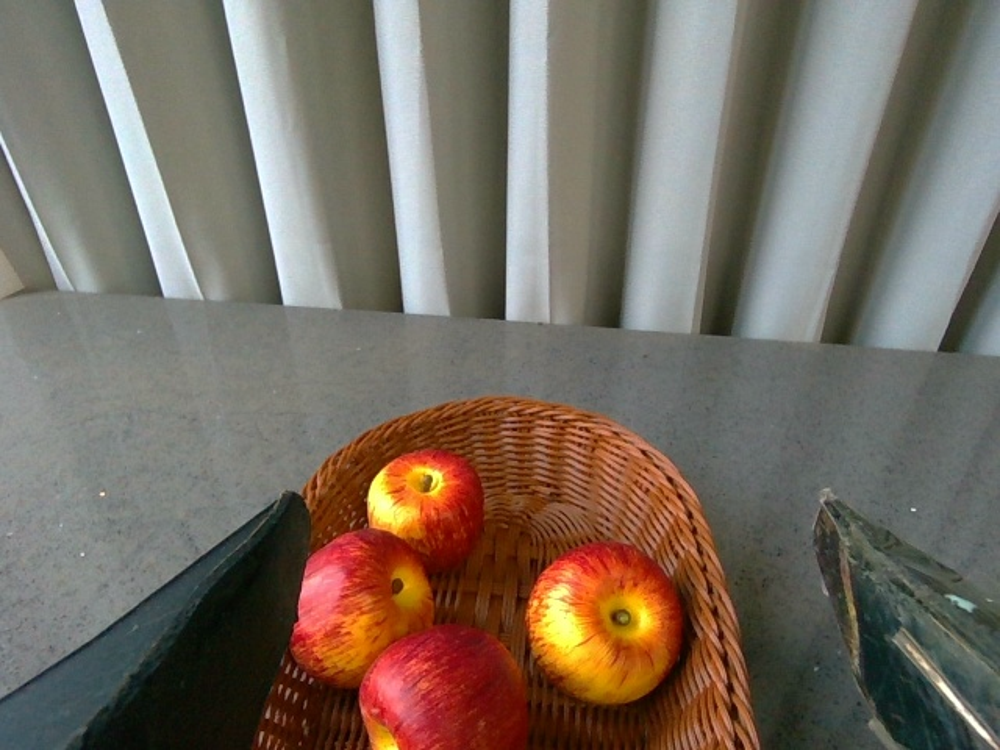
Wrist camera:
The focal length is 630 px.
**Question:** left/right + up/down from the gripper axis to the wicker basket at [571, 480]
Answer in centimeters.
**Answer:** Aligning the claw with the wicker basket at [571, 480] in the end effector's frame takes 4.2 centimeters to the right and 20.3 centimeters down.

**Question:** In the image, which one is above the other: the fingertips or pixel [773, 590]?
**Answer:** The fingertips appear above pixel [773, 590] in the image.

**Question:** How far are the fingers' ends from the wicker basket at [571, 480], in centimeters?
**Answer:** approx 33.4 centimeters

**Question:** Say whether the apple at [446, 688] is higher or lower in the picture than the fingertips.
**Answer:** In the picture, the apple at [446, 688] appears lower than the fingertips.

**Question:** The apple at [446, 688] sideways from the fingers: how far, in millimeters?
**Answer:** Roughly 28 millimeters to the left for the apple at [446, 688].

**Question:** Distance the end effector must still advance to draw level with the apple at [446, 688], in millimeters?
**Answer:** Around 67 millimeters forward.

